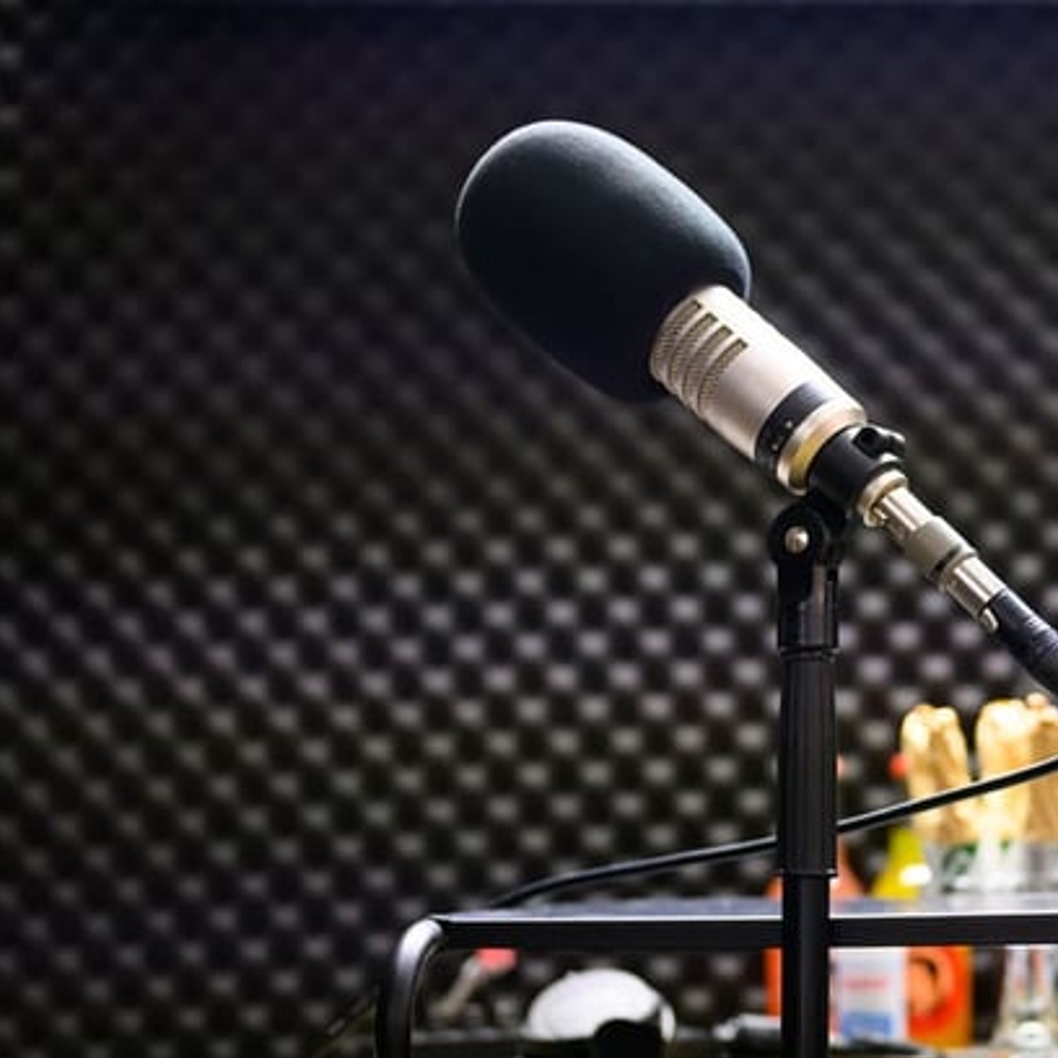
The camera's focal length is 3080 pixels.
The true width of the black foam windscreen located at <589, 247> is 3.1 in.
